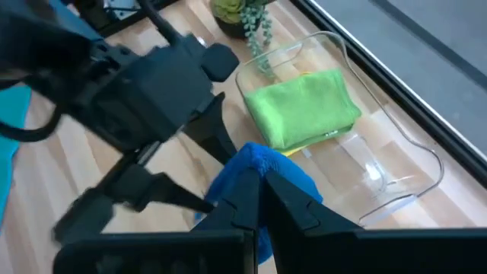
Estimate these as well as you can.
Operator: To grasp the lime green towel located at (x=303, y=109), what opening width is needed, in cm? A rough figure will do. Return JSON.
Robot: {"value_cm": 10}
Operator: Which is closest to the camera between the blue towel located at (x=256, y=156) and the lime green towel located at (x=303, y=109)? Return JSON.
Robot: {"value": "blue towel"}
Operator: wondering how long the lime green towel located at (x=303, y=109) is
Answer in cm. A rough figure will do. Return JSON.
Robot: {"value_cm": 15}
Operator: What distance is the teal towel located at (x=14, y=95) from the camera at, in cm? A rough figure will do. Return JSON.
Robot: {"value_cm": 48}
